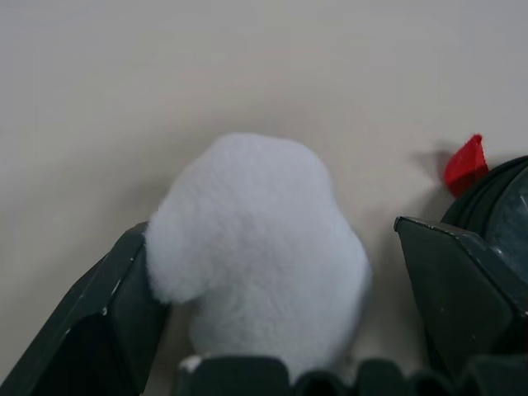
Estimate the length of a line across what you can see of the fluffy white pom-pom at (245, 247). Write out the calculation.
Real span ≈ 5.8 cm
Edge pixels: (149, 220), (369, 282)
Span in pixels = √((369 - 149)² + (282 - 220)²) = 229 px
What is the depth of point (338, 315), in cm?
7.5
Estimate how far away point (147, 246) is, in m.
0.07
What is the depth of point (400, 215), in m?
0.12
